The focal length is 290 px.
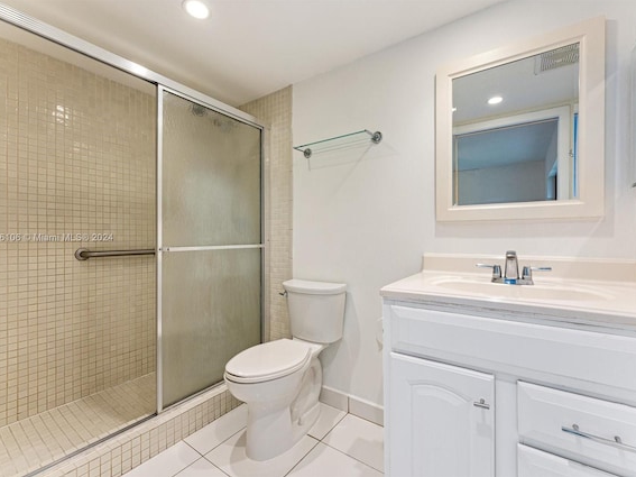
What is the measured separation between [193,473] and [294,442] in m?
0.47

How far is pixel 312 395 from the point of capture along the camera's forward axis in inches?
68.5

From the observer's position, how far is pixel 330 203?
1822 millimetres

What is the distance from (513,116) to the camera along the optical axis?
1264mm

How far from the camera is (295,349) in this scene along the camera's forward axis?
158 centimetres

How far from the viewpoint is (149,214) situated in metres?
2.17

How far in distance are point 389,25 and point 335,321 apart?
1.60 m

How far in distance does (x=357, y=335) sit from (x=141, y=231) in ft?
5.59

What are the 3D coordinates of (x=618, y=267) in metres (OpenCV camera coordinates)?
(1.15, 0.11, 1.05)

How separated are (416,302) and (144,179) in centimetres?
212

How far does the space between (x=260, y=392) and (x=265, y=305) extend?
87cm

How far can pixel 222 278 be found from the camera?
6.26 feet

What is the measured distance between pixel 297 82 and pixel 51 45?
130 cm

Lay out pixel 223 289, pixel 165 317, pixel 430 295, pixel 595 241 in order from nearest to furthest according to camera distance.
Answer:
pixel 430 295 < pixel 595 241 < pixel 165 317 < pixel 223 289

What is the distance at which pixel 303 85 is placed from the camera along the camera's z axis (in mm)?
1964

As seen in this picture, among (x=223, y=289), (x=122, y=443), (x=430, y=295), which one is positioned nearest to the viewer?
(x=430, y=295)

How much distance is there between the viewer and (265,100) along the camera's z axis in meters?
2.20

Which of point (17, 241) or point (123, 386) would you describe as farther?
point (123, 386)

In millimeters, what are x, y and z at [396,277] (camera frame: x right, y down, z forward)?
(435, 216, 1570)

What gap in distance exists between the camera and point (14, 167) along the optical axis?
1642 mm

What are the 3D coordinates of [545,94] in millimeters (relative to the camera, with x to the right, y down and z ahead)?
(975, -613, 1195)

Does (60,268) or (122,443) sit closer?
(122,443)

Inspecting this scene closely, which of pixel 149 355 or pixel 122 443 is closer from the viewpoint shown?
pixel 122 443
